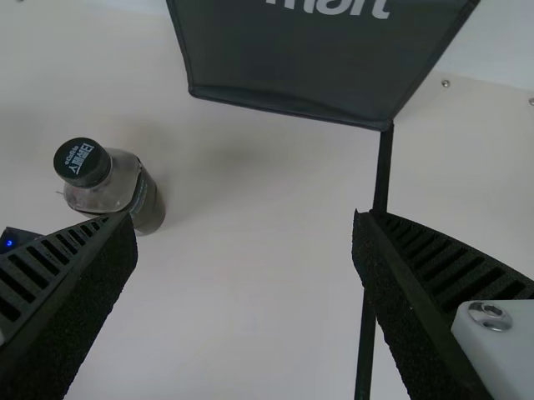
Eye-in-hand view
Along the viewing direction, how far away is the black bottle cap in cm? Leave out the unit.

26.2

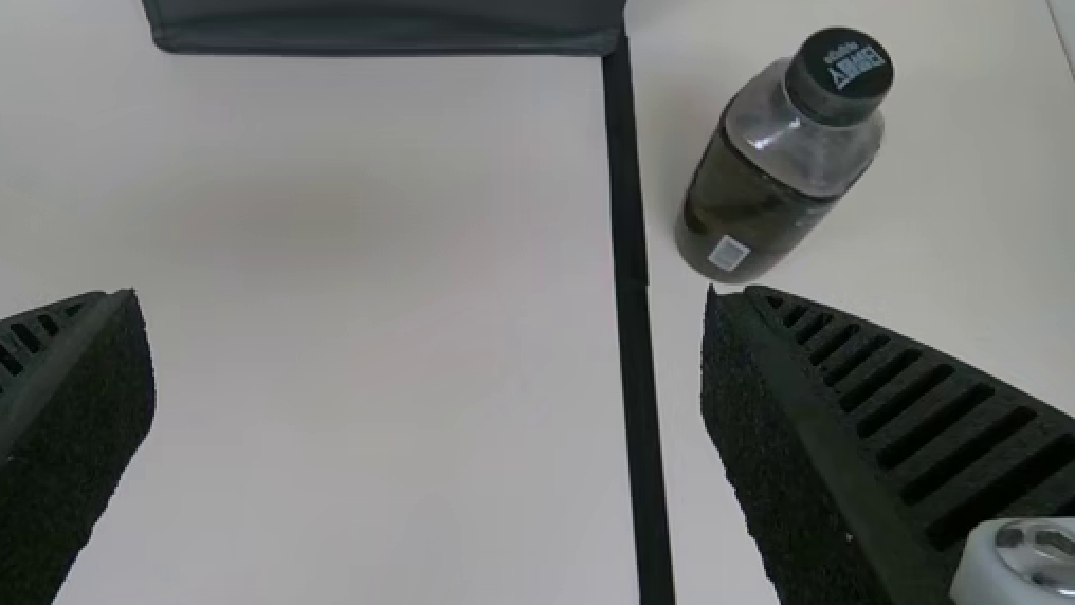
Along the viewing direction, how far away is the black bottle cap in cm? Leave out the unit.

33.6

